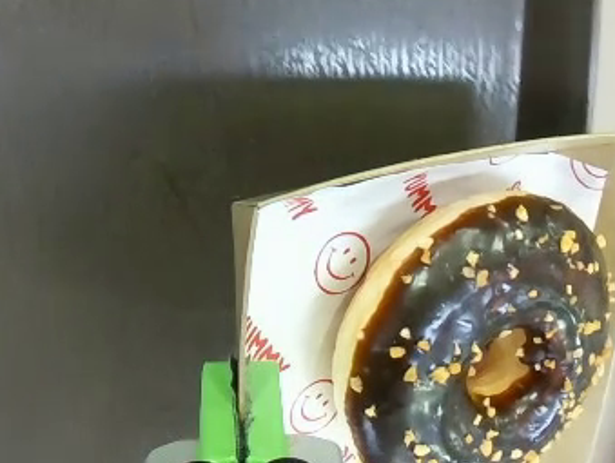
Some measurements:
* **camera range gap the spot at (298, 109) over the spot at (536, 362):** 4.7 centimetres
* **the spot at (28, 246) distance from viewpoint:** 23.7 centimetres
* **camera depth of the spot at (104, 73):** 22.1 centimetres
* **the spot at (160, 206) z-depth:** 24.1 centimetres
